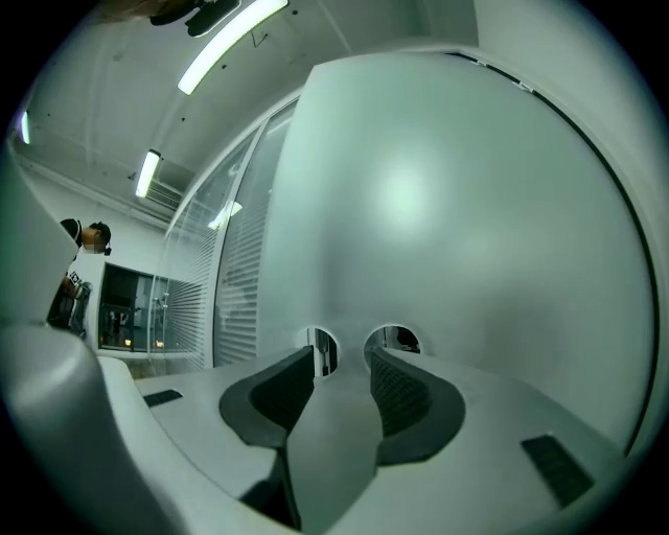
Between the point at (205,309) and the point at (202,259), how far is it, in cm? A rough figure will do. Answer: 29 cm
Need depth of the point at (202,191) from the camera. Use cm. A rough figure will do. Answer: 113 cm
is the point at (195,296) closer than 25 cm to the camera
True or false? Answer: false
